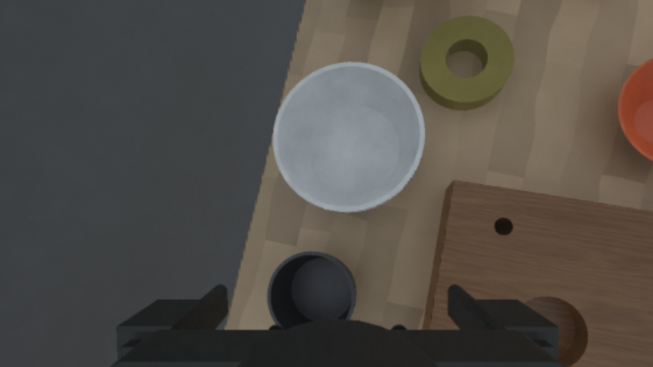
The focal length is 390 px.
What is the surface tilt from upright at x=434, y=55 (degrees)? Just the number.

90

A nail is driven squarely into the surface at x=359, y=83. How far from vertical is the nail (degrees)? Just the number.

74

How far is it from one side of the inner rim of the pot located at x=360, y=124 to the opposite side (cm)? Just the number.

10.5

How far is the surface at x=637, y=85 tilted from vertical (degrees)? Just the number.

41

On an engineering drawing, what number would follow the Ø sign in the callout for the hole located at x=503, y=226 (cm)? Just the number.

1.2

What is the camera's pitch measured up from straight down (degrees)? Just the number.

14

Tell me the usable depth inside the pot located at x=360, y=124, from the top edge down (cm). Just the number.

4.4

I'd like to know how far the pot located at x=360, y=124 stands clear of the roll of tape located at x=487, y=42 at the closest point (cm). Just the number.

2.3

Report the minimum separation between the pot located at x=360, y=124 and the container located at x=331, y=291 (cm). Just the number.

3.1

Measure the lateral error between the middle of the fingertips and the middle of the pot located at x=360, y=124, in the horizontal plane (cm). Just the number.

10.5

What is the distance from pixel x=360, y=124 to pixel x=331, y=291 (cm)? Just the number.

14.2

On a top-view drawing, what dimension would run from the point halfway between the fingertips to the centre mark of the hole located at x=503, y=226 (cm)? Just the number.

10.3

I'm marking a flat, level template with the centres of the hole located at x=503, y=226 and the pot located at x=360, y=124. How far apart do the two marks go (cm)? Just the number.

12.5

